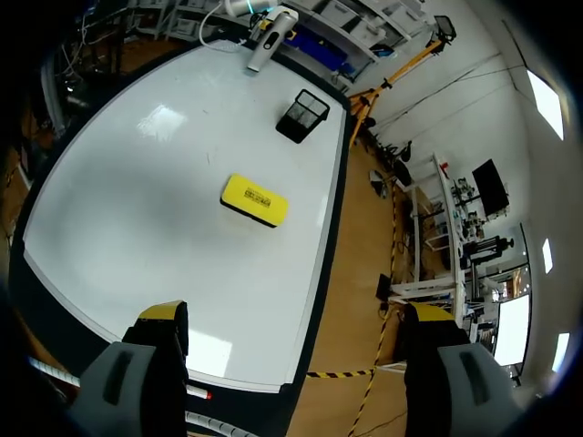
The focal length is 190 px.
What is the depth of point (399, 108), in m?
1.948
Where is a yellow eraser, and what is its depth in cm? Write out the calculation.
Position in the image: (243, 196)
Edge pixels: (226, 187), (285, 216)
Apparent size = √((285 - 226)² + (216 - 187)²) = 66 px
True size ≈ 10.8 cm
Depth = focal length × true size / apparent size = 190 × 10.8 / 66 = 31.1 cm
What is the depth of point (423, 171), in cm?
257.6
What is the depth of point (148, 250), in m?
0.212
